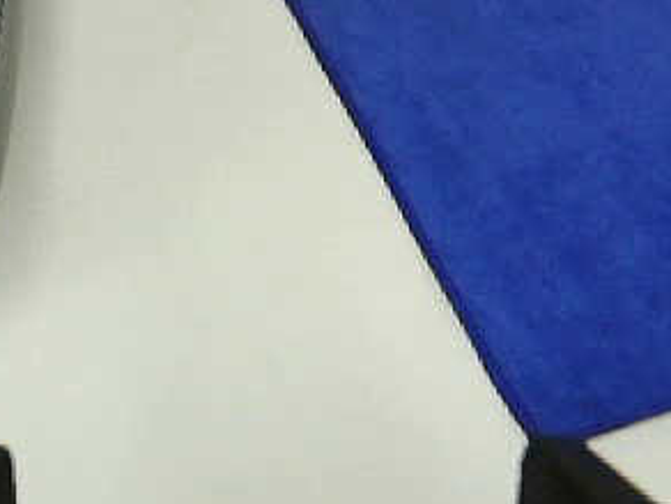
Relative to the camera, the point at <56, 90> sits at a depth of 53.5 centimeters.
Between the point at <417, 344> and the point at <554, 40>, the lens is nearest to the point at <417, 344>.
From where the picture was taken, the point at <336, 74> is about 53.2 centimeters away.
